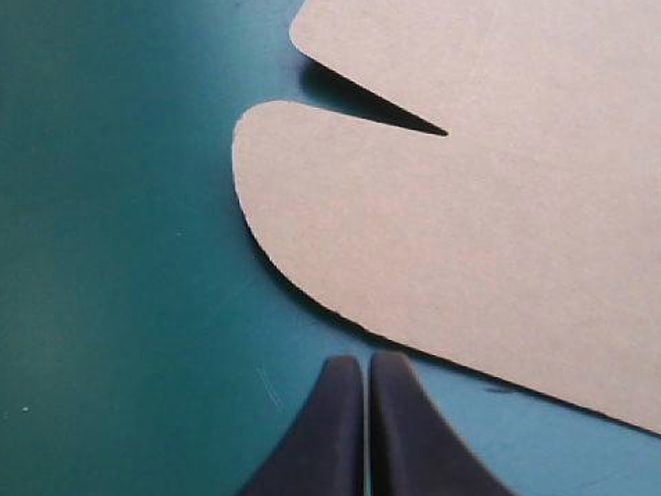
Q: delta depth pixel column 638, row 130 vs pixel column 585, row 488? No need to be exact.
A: 8 centimetres.
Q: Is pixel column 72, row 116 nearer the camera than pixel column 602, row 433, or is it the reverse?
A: Pixel column 602, row 433.
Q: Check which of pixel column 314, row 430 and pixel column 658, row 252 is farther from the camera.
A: Pixel column 658, row 252.
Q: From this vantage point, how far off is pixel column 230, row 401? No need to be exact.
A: 27 centimetres.
